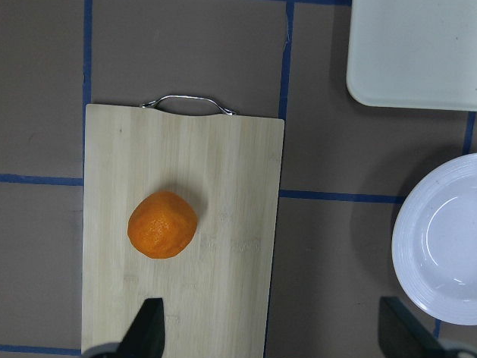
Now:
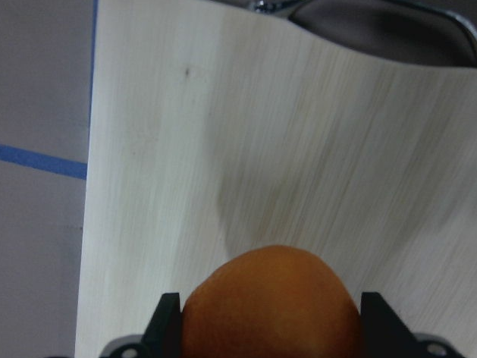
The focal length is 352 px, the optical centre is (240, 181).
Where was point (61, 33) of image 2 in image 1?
[71, 125]
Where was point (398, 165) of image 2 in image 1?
[204, 151]
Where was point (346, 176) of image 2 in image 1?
[187, 159]
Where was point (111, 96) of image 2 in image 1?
[92, 144]
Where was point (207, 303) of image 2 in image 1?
[138, 209]
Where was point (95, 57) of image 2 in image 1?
[85, 130]
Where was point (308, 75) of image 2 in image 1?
[164, 125]
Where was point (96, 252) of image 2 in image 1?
[90, 215]
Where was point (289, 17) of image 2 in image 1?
[154, 107]
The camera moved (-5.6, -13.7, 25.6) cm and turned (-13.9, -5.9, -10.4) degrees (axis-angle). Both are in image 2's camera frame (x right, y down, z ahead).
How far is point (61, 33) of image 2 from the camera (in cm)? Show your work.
In image 1: (71, 125)
Lens distortion: small
Without the rotation = (71, 125) rotated by (13.9, 5.9, 10.4) degrees = (123, 8)
Disparity in x = 123 - 61 = 62 px
Pixels from centre = 123 - 240 = -117 px
Depth = (focal length * move right - pixels from centre * move ahead) / disparity = (352 * (-5.6) - (-117) * 25.6) / 62 = (-1971.2 - (-2995.2)) / 62 = 1024 / 62 = 16.5 cm
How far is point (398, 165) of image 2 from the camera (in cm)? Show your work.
In image 1: (204, 151)
Lens distortion: small
Without the rotation = (204, 151) rotated by (13.9, 5.9, 10.4) degrees = (254, 59)
Disparity in x = 254 - 398 = -144 px
Pixels from centre = 254 - 240 = 14 px
Depth = (focal length * move right - pixels from centre * move ahead) / disparity = (352 * (-5.6) - 14 * 25.6) / (-144) = (-1971.2 - 358.4) / (-144) = -2329.6 / (-144) = 16.2 cm
